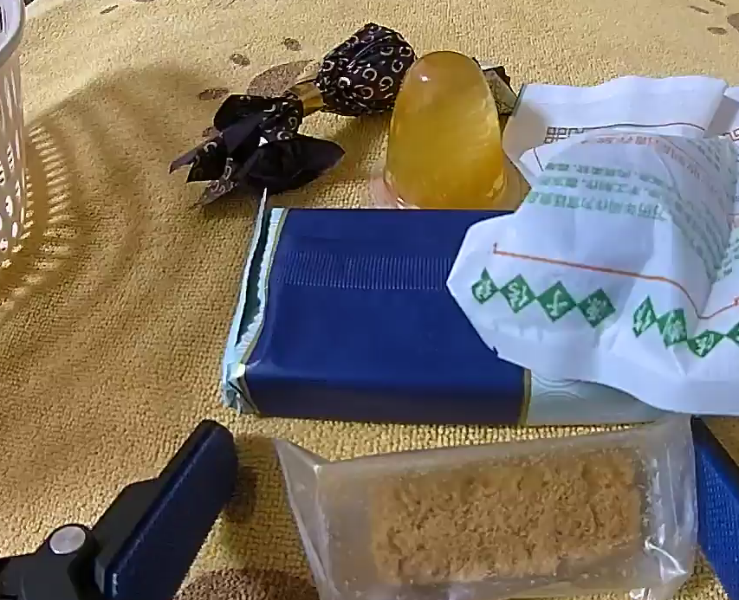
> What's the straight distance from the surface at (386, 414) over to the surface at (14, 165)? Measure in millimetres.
139
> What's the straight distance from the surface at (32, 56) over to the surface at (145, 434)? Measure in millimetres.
267
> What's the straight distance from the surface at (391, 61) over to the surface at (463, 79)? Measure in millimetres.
44
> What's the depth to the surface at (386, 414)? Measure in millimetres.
114
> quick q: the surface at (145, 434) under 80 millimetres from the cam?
No.
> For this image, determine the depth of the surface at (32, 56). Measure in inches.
9.9
